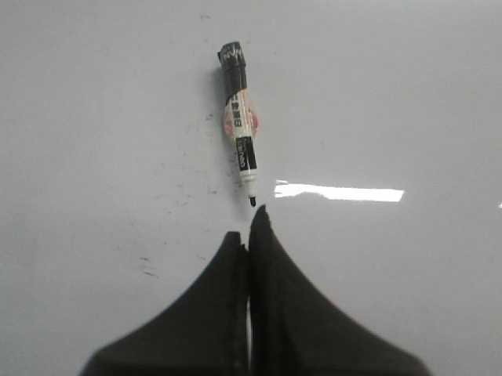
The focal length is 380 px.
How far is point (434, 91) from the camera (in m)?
0.338
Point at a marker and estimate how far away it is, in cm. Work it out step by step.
Position in the image: (239, 119)
Edges: (233, 42), (245, 186)
Apparent size = sqrt((245 - 233)^2 + (186 - 42)^2) = 144 px
Actual size ≈ 11.7 cm
Distance = focal length * actual size / apparent size = 380 * 11.7 / 144 = 30.9 cm
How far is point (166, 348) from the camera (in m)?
0.059
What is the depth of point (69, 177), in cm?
33.2
